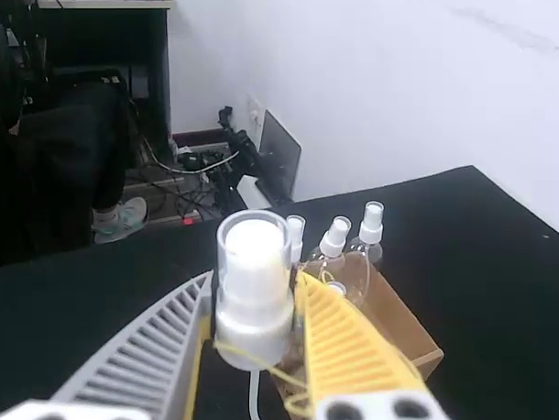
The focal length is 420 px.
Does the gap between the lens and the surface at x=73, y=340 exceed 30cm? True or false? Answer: true
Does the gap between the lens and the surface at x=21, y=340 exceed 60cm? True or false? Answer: false
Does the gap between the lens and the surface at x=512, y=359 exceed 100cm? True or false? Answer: false
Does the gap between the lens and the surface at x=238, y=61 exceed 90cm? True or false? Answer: true
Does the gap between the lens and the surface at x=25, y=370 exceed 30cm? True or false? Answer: true
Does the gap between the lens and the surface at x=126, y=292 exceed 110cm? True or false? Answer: false
